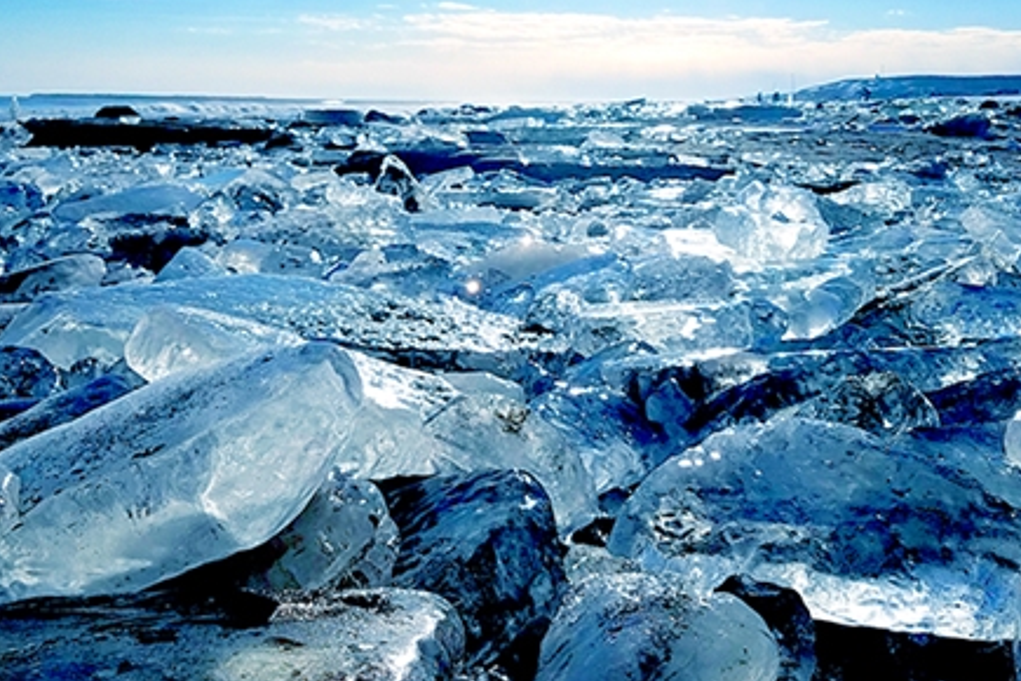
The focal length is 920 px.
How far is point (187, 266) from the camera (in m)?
1.994
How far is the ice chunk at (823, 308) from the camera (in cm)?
178.0
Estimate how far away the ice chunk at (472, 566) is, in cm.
72.7
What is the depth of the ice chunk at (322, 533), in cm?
72.2
